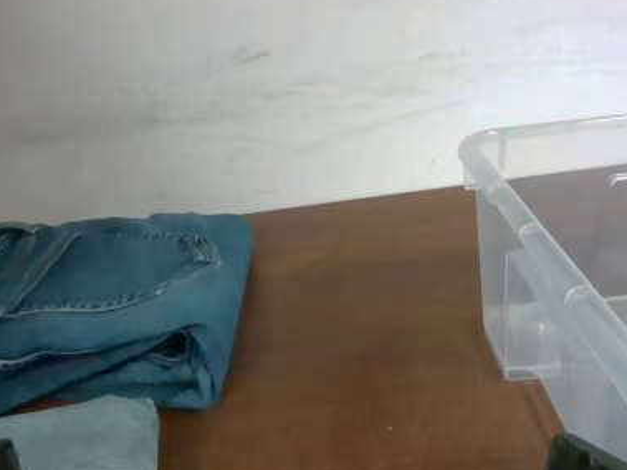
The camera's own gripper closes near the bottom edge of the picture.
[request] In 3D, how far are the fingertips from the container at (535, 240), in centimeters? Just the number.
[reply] 18
